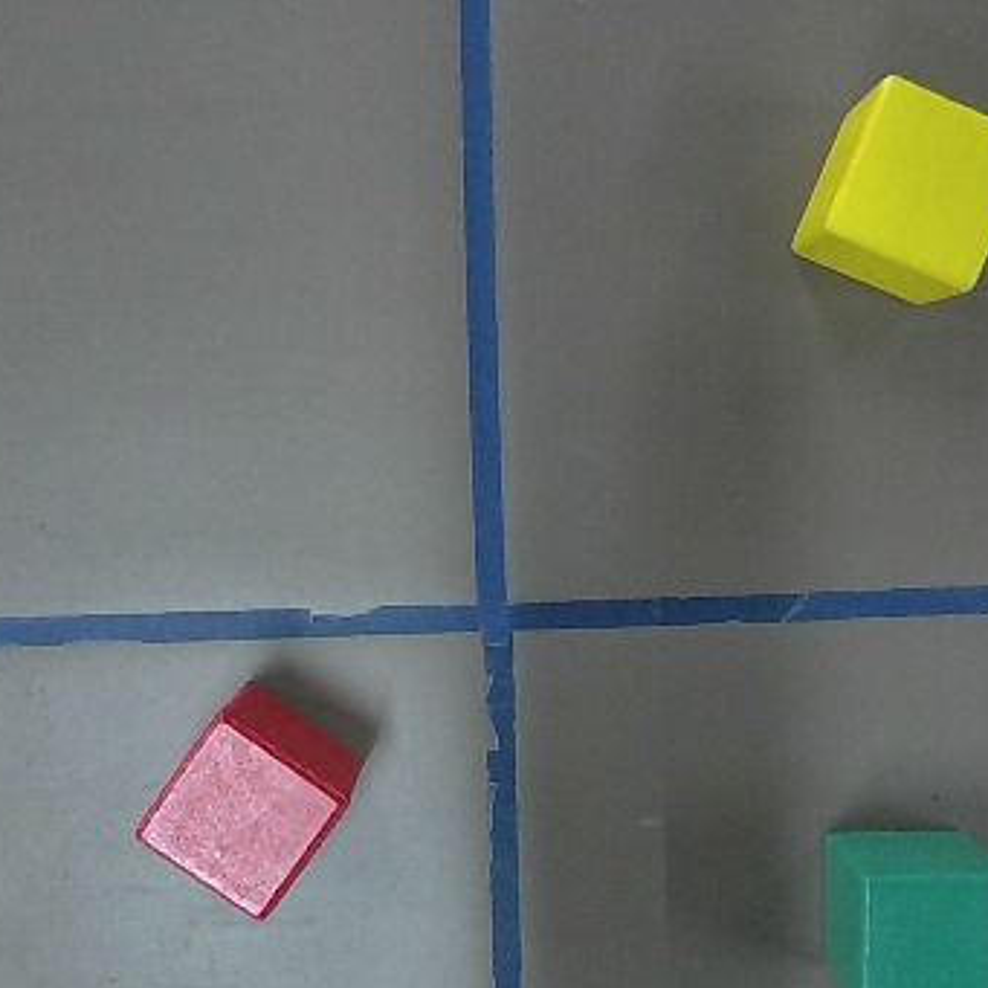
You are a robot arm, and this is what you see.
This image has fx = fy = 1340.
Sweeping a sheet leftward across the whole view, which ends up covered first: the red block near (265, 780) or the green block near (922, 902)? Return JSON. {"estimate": "the green block"}
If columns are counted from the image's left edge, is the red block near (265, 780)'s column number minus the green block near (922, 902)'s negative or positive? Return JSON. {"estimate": "negative"}
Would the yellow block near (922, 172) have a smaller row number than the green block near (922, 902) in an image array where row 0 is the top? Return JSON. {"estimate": "yes"}
